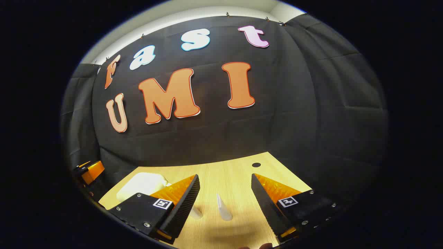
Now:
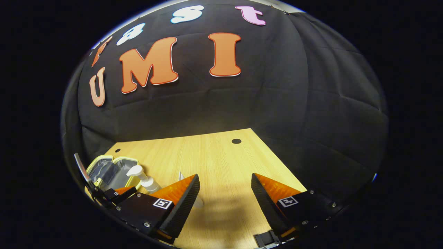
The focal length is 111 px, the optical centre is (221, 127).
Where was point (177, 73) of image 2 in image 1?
[199, 107]
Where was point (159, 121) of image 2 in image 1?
[183, 150]
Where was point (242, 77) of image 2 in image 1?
[256, 106]
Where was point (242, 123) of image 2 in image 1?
[260, 148]
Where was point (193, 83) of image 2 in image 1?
[214, 115]
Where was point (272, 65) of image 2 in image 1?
[281, 89]
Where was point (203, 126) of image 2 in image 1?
[225, 153]
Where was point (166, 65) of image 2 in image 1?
[188, 99]
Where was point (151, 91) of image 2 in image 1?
[174, 122]
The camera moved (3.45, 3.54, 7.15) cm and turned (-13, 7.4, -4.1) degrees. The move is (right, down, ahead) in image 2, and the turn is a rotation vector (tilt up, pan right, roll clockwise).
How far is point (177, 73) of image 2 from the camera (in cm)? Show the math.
In image 1: (199, 107)
Lens distortion: too large to triangulate
Depth by eye ~ 47.3 cm
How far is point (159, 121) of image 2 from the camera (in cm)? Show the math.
In image 1: (183, 150)
Lens distortion: too large to triangulate
Depth by eye ~ 60.0 cm
